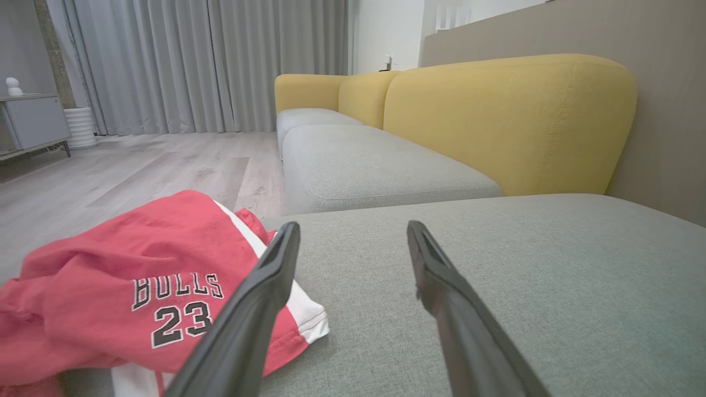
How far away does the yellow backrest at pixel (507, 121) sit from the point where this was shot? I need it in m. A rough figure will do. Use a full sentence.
The depth of the yellow backrest at pixel (507, 121) is 0.78 metres.
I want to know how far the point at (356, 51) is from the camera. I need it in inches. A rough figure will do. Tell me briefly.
The point at (356, 51) is at a depth of 121 inches.
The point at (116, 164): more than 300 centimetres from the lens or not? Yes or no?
no
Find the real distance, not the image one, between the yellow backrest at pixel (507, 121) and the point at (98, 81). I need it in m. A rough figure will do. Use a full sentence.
As the crow flies, the yellow backrest at pixel (507, 121) to the point at (98, 81) is 4.05 metres.
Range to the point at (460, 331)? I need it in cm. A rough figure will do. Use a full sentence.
The camera is separated from the point at (460, 331) by 7 centimetres.
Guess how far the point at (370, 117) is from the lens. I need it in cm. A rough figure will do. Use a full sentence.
From the lens, the point at (370, 117) is about 181 centimetres away.
